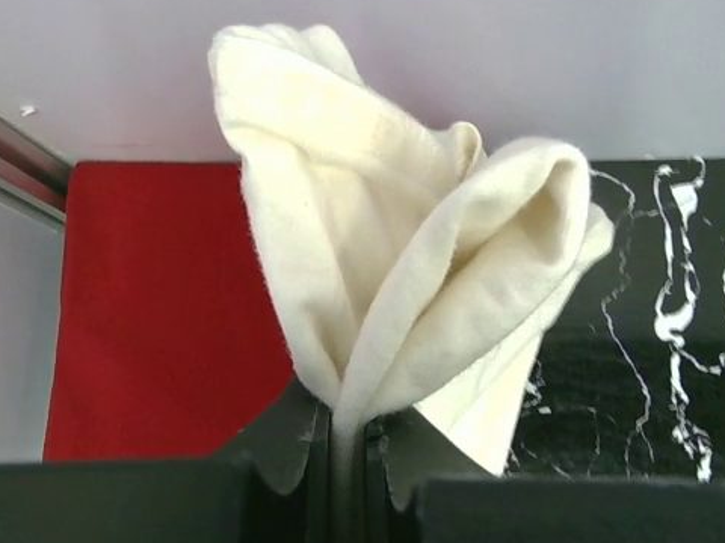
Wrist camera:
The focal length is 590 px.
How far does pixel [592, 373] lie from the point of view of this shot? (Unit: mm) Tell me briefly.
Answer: Pixel [592, 373] lies at roughly 324mm from the camera.
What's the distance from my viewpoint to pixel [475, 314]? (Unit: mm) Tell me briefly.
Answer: The depth of pixel [475, 314] is 96mm.
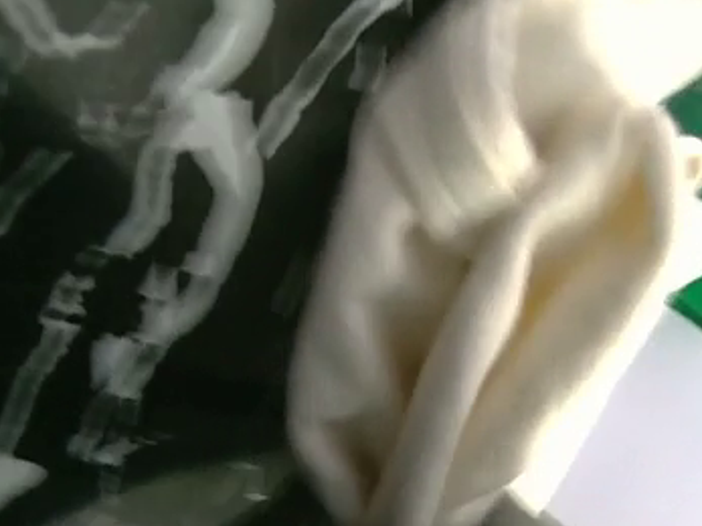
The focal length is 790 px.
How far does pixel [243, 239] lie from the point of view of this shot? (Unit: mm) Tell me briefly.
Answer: Pixel [243, 239] lies at roughly 81mm from the camera.
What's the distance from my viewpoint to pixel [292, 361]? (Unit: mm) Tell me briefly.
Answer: The depth of pixel [292, 361] is 110mm.
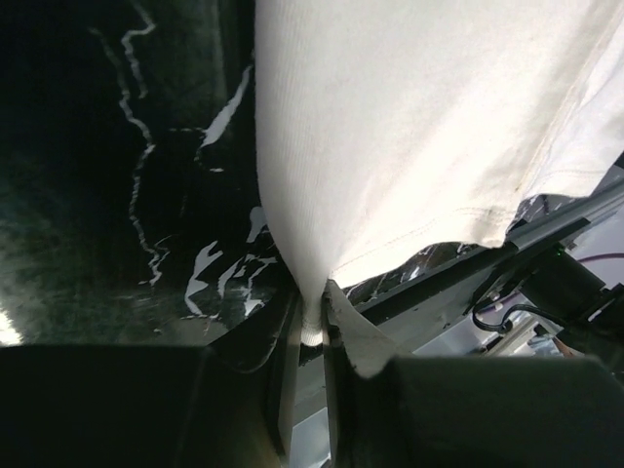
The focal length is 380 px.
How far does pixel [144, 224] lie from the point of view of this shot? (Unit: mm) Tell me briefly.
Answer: Pixel [144, 224] lies at roughly 89mm from the camera.
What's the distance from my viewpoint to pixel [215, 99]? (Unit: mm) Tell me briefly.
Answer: The depth of pixel [215, 99] is 77mm.
